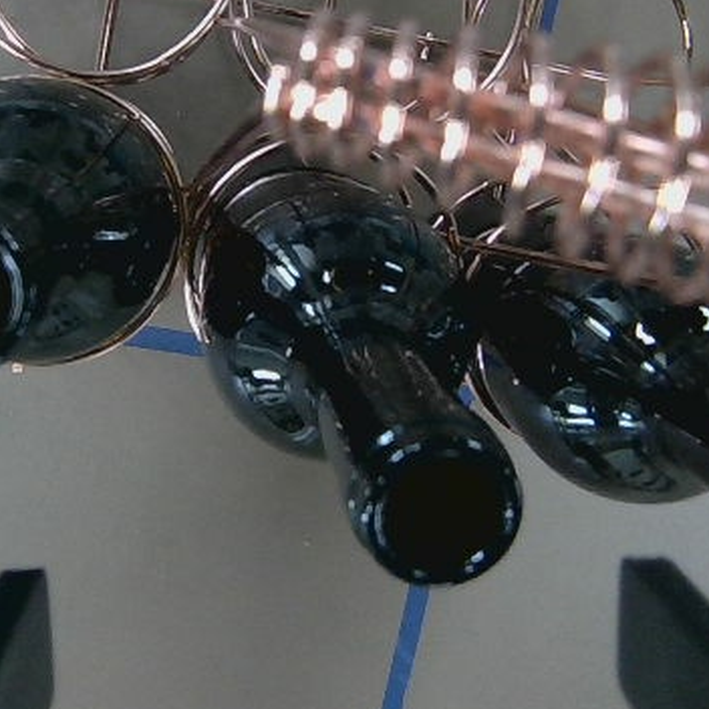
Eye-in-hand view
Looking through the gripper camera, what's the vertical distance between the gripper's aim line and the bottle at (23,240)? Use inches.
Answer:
up 2.3 inches
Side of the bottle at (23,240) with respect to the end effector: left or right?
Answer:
left
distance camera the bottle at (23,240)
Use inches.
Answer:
5.6 inches
